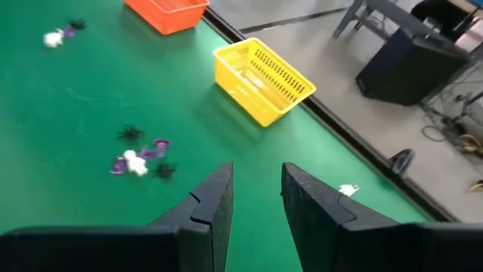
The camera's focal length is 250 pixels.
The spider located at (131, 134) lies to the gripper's left.
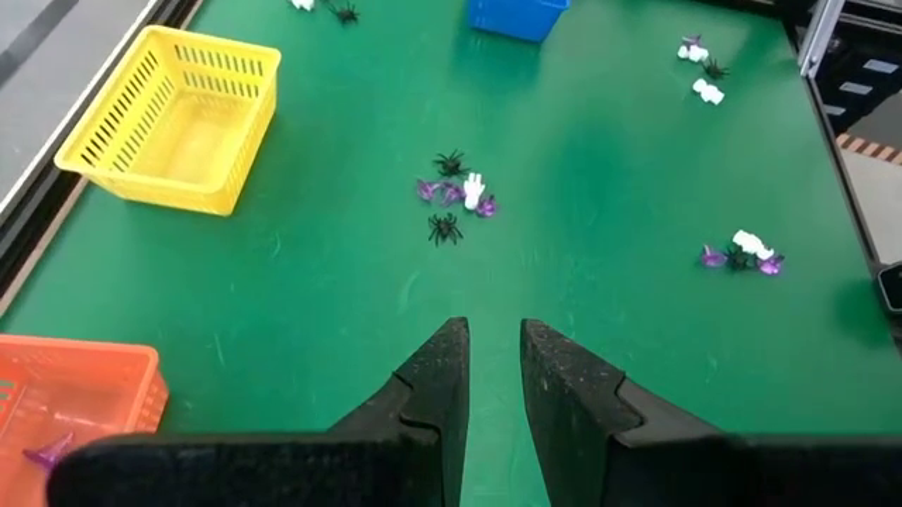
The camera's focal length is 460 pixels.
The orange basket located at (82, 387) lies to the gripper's left.
